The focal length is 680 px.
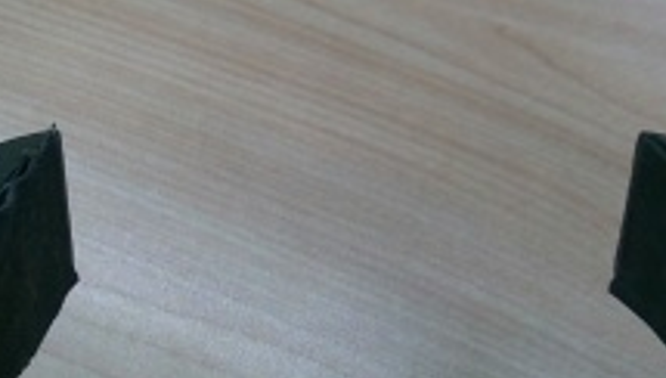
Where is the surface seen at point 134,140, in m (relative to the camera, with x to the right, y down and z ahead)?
(-0.049, -0.012, 0.164)

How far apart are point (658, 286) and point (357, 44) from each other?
0.108 m

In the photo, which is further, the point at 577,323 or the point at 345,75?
the point at 345,75

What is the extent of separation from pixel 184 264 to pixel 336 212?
0.037m

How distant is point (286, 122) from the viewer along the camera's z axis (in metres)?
0.168

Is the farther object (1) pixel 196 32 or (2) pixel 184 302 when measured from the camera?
(1) pixel 196 32

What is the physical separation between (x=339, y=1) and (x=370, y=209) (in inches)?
2.43

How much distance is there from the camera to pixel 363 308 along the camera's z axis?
0.150 metres

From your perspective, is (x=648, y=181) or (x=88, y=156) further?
(x=88, y=156)

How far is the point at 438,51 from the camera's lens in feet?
0.585

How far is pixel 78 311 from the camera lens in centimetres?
14.7

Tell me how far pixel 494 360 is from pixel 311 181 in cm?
5.6

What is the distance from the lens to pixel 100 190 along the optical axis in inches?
6.23

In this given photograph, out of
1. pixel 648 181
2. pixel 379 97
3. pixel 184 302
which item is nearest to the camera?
pixel 648 181

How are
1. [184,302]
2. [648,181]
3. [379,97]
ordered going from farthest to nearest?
[379,97]
[184,302]
[648,181]

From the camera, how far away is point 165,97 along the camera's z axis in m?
0.169

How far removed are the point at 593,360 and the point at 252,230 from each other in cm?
7.8

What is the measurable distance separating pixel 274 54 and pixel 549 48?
73 mm

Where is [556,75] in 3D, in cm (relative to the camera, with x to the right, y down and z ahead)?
(5.8, -3.0, 17.7)

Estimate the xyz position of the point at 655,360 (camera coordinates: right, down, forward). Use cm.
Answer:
(6.7, 3.5, 14.9)

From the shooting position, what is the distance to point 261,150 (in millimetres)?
164

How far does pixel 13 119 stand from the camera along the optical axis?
16.5 centimetres

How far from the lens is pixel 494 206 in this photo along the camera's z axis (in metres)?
0.161
